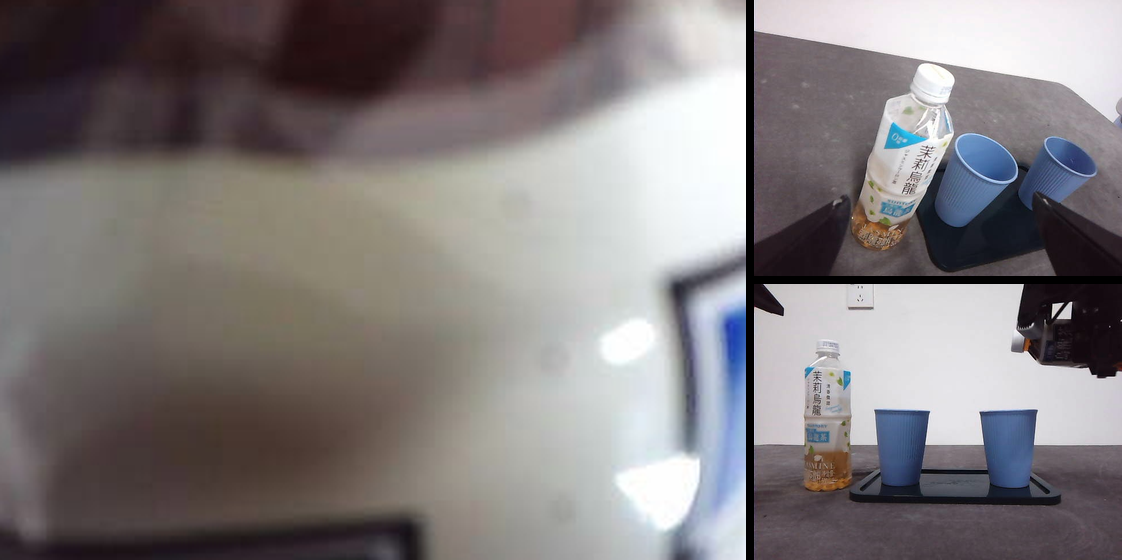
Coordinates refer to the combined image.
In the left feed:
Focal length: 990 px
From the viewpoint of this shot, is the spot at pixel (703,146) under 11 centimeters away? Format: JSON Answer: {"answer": false}
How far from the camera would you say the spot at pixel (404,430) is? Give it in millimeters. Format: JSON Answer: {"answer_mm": 169}
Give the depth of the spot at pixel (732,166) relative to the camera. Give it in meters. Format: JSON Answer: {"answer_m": 0.253}
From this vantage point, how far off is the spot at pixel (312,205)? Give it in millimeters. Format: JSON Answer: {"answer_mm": 196}
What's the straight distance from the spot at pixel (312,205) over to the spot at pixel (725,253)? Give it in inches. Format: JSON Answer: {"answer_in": 4.5}
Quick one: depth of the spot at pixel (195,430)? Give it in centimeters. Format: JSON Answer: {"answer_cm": 18.7}
